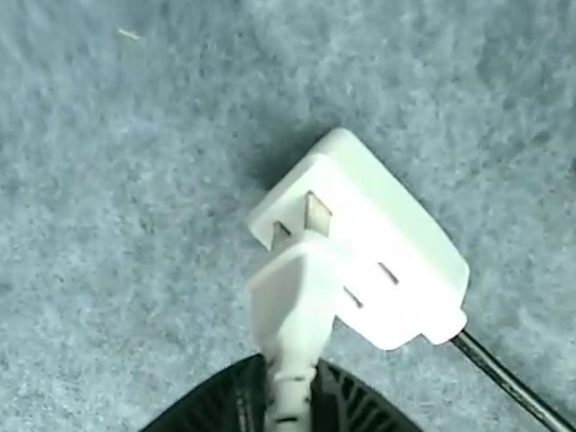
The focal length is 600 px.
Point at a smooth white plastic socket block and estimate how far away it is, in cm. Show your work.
Position in the image: (403, 269)
Endpoints: (290, 172), (456, 333)
Span in pixels = √((456 - 290)² + (333 - 172)²) = 231 px
Actual span ≈ 5.4 cm
Depth = focal length · actual span / span in pixels = 600 · 5.4 / 231 = 14.0 cm
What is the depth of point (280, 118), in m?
0.14
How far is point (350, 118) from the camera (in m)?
0.14
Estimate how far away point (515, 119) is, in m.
0.13
